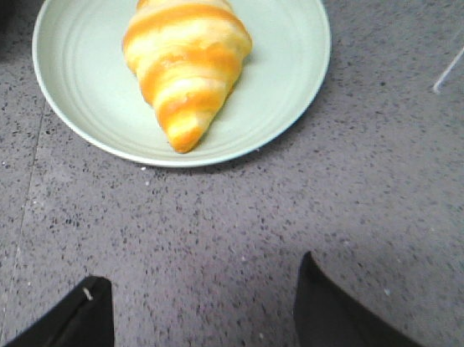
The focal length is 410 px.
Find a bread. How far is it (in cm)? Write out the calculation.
Pixel: (185, 46)
Edge pixels: (140, 89), (246, 28)
Span in pixels = √((246 − 140)² + (89 − 28)²) = 122 px
Actual span ≈ 7.6 cm
Distance = focal length × actual span ÷ span in pixels = 410 × 7.6 ÷ 122 = 25.5 cm
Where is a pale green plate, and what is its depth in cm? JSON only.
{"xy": [89, 85], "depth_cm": 28.7}
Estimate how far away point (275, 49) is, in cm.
29.4
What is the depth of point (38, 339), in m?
0.08
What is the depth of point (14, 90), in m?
0.29
